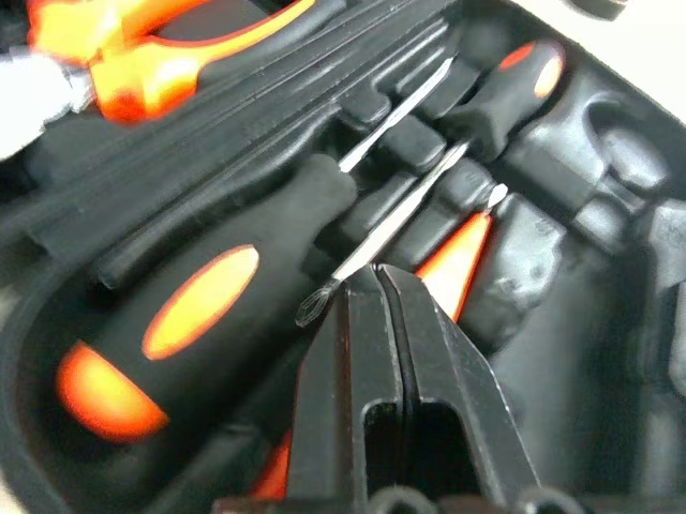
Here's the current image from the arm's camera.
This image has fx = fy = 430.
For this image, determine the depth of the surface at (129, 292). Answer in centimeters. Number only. 8.5
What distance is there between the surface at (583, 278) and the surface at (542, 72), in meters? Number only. 0.087
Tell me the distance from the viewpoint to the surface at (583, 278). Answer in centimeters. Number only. 14.6
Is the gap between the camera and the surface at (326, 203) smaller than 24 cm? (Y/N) Y.
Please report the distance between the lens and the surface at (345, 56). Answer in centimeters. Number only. 13.3
